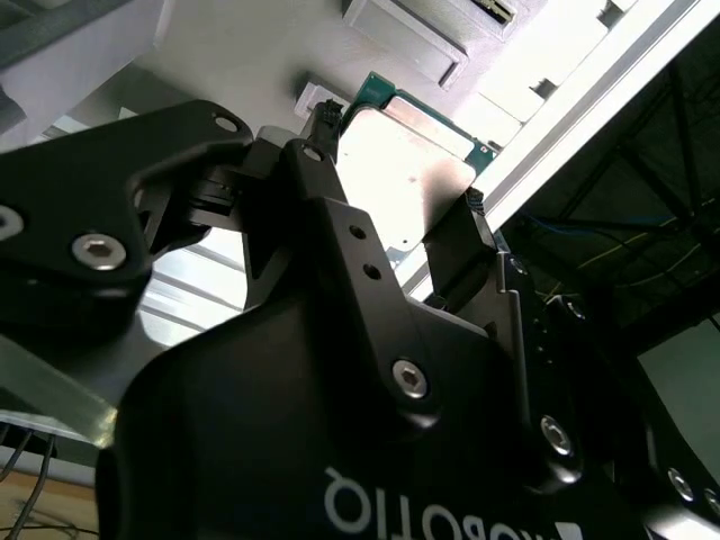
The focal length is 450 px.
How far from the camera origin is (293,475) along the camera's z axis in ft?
0.189

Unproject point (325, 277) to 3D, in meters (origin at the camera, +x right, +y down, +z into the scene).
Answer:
(-0.006, 0.002, 0.083)

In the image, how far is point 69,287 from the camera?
0.058 meters

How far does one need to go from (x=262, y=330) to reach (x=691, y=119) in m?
1.390

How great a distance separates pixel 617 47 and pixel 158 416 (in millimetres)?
253

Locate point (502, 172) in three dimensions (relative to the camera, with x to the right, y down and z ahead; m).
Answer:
(0.085, -0.056, 0.261)

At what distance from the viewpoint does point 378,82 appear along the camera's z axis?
138mm

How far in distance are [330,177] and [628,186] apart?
1.358m

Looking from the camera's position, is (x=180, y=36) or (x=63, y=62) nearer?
(x=63, y=62)

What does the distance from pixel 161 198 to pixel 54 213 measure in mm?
29

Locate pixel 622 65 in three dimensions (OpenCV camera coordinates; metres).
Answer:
(0.132, -0.101, 0.220)

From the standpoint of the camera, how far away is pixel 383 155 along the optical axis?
144mm

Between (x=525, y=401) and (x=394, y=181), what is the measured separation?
90mm

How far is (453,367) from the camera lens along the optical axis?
0.087 m

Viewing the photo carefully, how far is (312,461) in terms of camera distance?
60 millimetres

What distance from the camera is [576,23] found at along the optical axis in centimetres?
20.8

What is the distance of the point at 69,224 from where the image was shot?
0.209 ft

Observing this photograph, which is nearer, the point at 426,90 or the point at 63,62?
the point at 63,62

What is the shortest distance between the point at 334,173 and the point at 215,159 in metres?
0.028

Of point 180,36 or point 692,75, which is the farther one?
point 692,75

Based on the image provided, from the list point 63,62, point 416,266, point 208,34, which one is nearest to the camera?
point 63,62

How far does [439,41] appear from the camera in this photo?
0.198 meters

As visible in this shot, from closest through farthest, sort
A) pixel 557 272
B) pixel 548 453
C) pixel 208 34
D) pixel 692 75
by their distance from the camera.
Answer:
pixel 548 453, pixel 208 34, pixel 692 75, pixel 557 272
